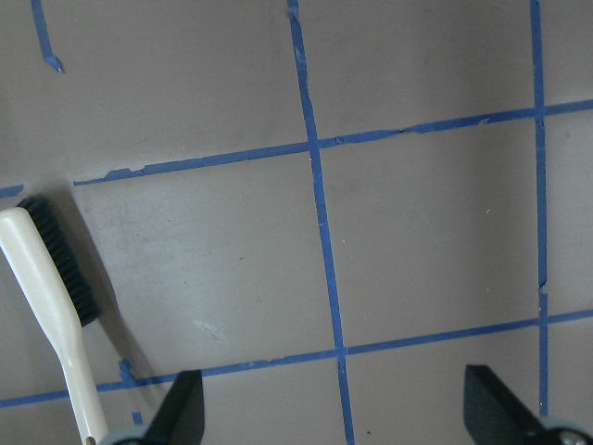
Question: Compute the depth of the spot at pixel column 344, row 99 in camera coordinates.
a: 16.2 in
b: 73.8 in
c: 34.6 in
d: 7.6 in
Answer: a

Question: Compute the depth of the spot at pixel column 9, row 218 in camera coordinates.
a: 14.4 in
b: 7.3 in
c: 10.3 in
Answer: a

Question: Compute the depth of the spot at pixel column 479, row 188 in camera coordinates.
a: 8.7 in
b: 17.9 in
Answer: b

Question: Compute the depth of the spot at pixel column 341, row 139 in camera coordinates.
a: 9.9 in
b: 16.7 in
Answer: b

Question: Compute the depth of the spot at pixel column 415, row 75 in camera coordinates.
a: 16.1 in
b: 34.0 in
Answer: a

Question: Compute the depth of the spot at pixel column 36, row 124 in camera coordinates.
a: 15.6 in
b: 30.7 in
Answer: a

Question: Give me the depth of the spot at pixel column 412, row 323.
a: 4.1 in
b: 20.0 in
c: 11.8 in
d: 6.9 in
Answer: b

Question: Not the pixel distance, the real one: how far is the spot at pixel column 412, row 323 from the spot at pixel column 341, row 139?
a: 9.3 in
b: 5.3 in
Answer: a

